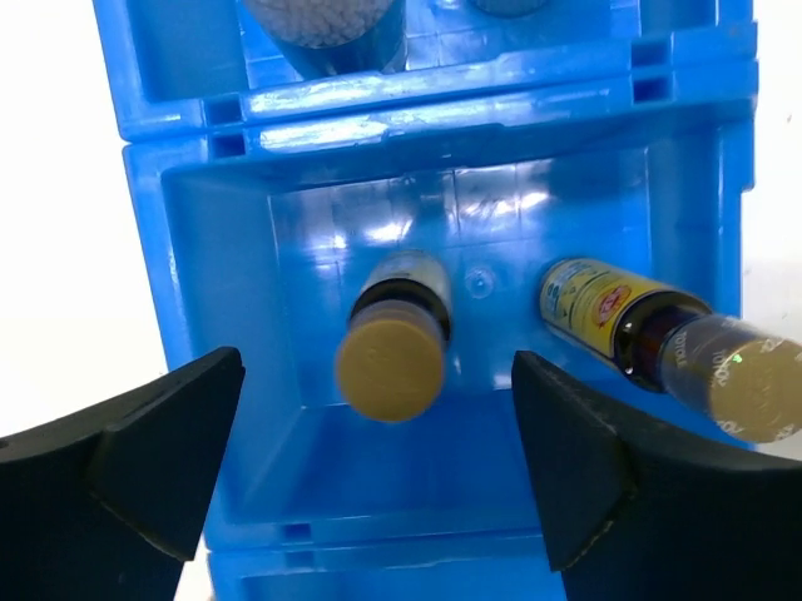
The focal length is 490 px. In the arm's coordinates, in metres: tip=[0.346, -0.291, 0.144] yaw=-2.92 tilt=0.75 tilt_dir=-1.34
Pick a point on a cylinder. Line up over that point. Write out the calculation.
Cylinder: pixel (327, 38)
Going straight down, the gripper lands at: (387, 303)
Gap right in the image ≈ -0.016 m
Gap up in the image ≈ 0.103 m
Image right, in the arm's axes = (cos(yaw), sin(yaw)) = (cos(-2.92), sin(-2.92)) = (-0.976, -0.220)
Image up, in the arm's axes = (-sin(yaw), cos(yaw)) = (0.220, -0.976)
Move = gap right × image right + gap up × image up = -0.016 × (-0.976, -0.220) + 0.103 × (0.220, -0.976) = (0.038, -0.097) m
Goal = tip + move = (0.346, -0.291) + (0.038, -0.097) = (0.384, -0.388) m
Length of the move = √(0.038² + (-0.097)²) = 0.104 m
Lined up already (within 0.02 m)? 0.104 ≥ 0.02, so no
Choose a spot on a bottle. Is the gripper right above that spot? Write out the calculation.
Bottle: pixel (733, 372)
Going straight down, the gripper lands at: (387, 303)
Gap right in the image ≈ 0.090 m
Gap up in the image ≈ 0.003 m
Image right, in the arm's axes = (cos(yaw), sin(yaw)) = (cos(-2.92), sin(-2.92)) = (-0.976, -0.220)
Image up, in the arm's axes = (-sin(yaw), cos(yaw)) = (0.220, -0.976)
Move = gap right × image right + gap up × image up = 0.090 × (-0.976, -0.220) + 0.003 × (0.220, -0.976) = (-0.087, -0.023) m
Goal = tip + move = (0.346, -0.291) + (-0.087, -0.023) = (0.259, -0.314) m
Length of the move = √((-0.087)² + (-0.023)²) = 0.090 m
Lined up (within 0.02 m)? 0.090 ≥ 0.02, so no
